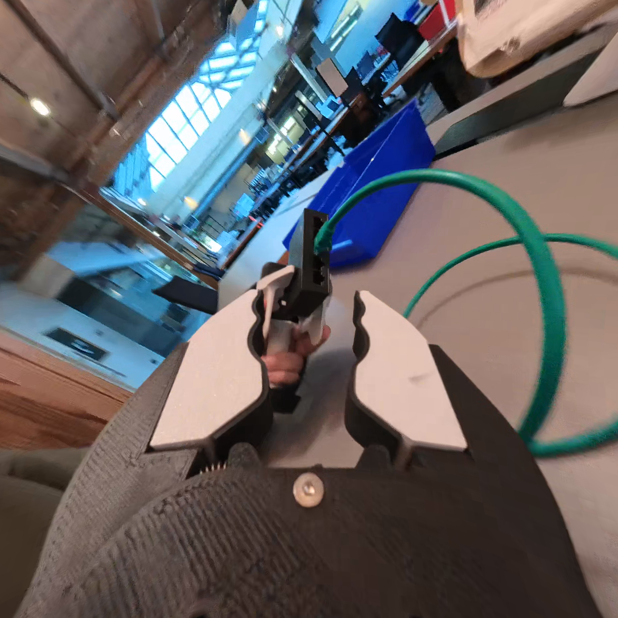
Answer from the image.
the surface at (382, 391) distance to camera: 7 cm.
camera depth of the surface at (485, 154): 37 cm.
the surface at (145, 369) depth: 464 cm.
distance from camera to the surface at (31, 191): 383 cm.
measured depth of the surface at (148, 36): 383 cm.
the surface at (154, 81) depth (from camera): 417 cm.
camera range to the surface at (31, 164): 327 cm.
